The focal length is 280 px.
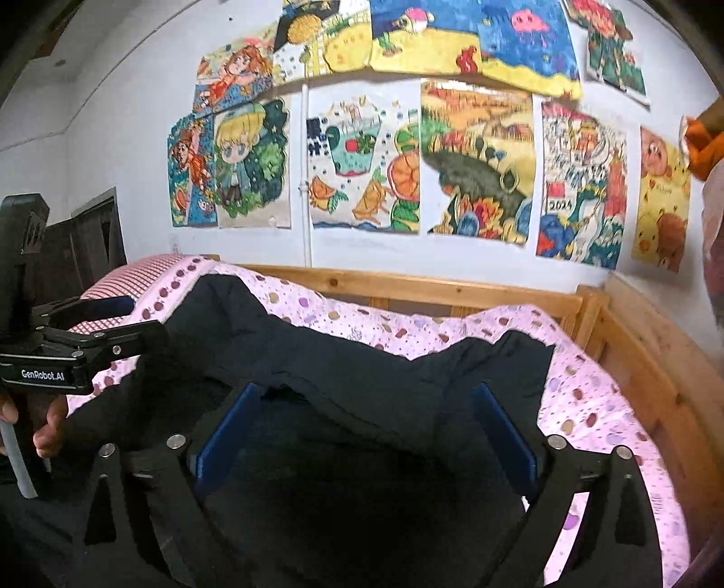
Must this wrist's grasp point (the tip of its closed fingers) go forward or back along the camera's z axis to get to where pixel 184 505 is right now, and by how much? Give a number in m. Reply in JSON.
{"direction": "back", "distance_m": 0.085}

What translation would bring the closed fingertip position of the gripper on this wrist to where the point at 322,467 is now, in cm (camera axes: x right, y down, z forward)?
(-3.3, 8.8, 5.9)

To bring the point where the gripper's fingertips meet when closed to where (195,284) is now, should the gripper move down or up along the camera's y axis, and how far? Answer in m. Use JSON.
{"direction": "up", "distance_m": 0.070}

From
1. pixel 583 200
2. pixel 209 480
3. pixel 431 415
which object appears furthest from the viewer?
pixel 583 200

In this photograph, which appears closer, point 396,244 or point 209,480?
point 209,480

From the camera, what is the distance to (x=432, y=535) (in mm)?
141

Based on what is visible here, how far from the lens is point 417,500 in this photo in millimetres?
167

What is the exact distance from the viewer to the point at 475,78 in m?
0.413

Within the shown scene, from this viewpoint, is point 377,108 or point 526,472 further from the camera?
point 377,108

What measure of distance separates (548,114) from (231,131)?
2.592ft

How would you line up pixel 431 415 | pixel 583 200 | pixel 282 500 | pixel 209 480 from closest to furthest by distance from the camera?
pixel 209 480, pixel 282 500, pixel 431 415, pixel 583 200

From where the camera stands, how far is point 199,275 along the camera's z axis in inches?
16.85

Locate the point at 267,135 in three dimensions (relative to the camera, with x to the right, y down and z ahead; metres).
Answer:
(-0.243, -0.427, 0.583)

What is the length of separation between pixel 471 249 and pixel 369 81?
0.452 metres

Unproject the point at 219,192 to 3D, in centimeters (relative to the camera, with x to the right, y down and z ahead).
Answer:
(-41.4, -32.1, 67.8)

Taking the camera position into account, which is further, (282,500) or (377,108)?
(377,108)

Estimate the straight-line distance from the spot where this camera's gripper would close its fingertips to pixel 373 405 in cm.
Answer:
10.9

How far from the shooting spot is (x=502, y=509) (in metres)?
0.151

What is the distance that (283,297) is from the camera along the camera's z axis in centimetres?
46.0

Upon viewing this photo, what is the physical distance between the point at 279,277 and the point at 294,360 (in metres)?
0.451

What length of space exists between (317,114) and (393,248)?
1.229ft

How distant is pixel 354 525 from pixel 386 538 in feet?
0.079

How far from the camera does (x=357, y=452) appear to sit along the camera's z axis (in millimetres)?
202

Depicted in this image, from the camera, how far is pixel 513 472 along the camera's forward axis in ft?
0.233

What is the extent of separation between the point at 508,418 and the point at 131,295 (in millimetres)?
513

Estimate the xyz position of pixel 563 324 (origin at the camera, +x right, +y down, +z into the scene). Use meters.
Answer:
(0.454, 0.044, 0.517)

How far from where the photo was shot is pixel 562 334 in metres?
0.370
